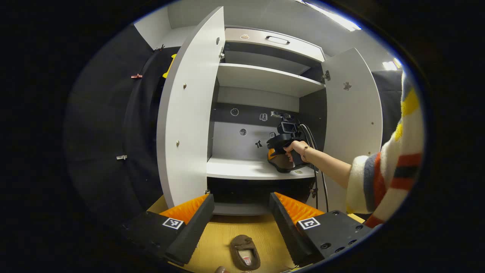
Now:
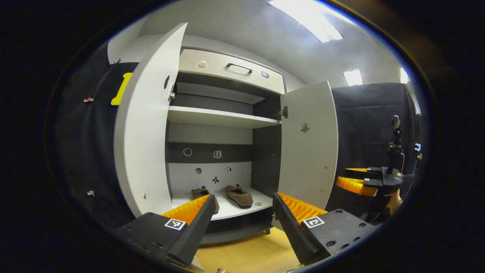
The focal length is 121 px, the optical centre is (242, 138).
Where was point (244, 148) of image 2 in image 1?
[290, 114]
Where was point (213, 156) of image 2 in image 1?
[259, 118]
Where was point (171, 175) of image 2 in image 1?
[215, 134]
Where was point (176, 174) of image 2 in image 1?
[220, 133]
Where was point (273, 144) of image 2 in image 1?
[319, 108]
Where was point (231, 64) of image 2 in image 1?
[270, 36]
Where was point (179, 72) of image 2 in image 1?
[226, 41]
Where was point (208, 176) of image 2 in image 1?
[252, 139]
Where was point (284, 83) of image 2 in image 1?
[323, 54]
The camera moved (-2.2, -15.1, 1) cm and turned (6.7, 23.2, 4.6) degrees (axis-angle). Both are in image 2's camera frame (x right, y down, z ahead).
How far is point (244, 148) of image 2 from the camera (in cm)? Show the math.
In image 1: (290, 114)
Lens distortion: too large to triangulate
Estimated depth ≈ 73.2 cm
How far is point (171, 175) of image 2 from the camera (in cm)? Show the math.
In image 1: (215, 134)
Lens distortion: too large to triangulate
Estimated depth ≈ 52.9 cm
